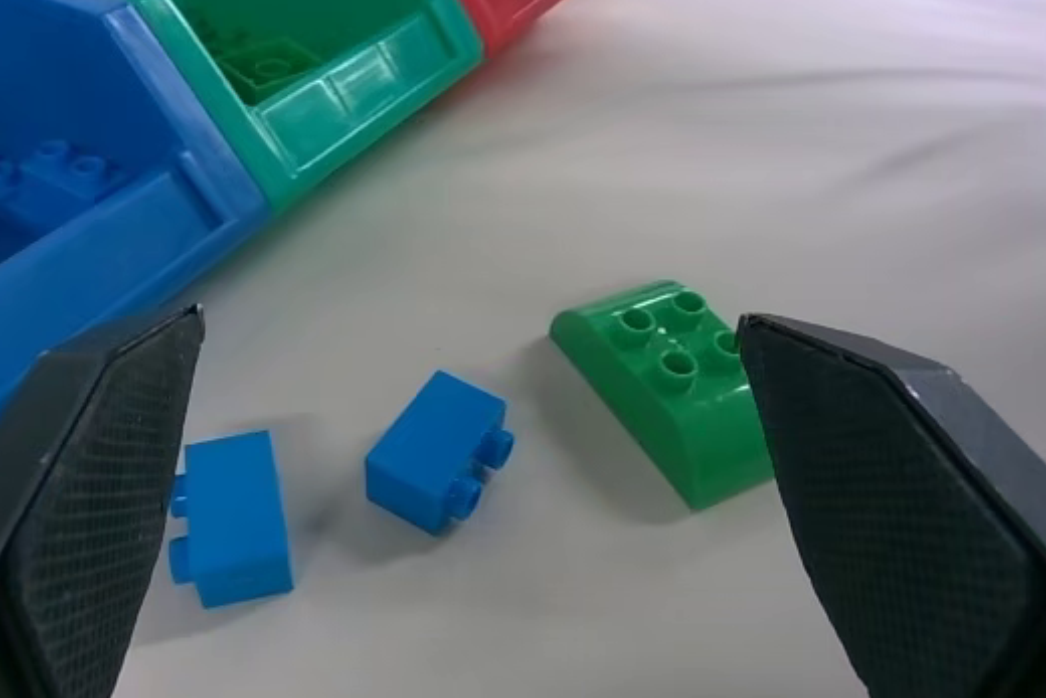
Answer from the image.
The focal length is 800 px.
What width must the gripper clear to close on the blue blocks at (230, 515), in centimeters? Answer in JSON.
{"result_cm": 2.0}
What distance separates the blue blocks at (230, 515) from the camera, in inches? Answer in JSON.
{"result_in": 6.4}
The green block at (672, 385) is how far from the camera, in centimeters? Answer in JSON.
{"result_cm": 18.6}
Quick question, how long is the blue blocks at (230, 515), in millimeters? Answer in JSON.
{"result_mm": 35}
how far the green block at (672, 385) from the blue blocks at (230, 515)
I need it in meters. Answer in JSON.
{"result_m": 0.104}
